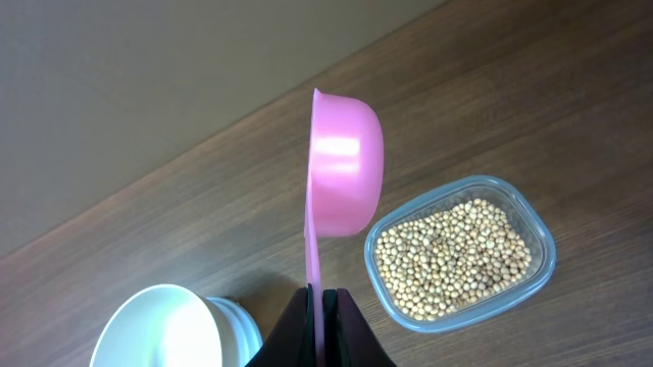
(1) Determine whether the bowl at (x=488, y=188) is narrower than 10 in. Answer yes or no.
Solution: yes
